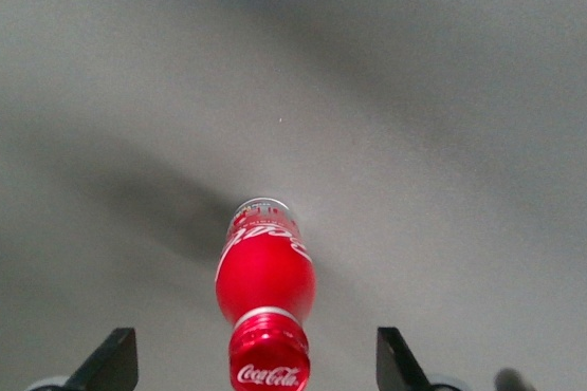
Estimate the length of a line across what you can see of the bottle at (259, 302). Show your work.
Physical size ≈ 4.1 cm
Opposite edges: (218, 302), (312, 302)
Size in the image = 312 - 218 = 94 px
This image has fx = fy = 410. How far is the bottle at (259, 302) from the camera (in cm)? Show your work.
Distance from the camera = focal length · physical size / size in the image = 410 · 4.1 / 94 = 17.9 cm
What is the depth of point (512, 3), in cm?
27.9
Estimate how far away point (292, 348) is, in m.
0.128
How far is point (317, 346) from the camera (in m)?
0.318
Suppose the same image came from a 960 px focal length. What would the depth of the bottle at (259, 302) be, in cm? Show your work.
Distance from the camera = focal length · physical size / size in the image = 960 · 4.1 / 94 = 41.9 cm
